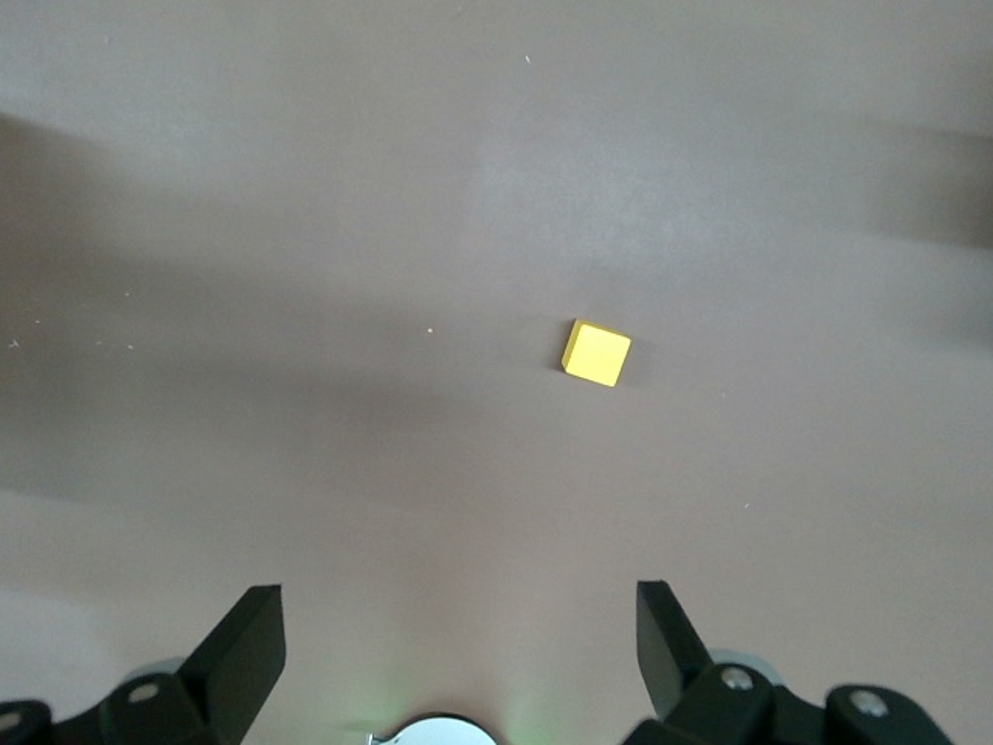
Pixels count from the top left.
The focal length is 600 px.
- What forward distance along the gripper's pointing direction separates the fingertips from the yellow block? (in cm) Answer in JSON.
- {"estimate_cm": 41.7}
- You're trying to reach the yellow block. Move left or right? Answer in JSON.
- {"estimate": "right"}
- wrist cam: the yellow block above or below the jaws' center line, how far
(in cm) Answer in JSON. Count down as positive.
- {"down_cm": -3.0}
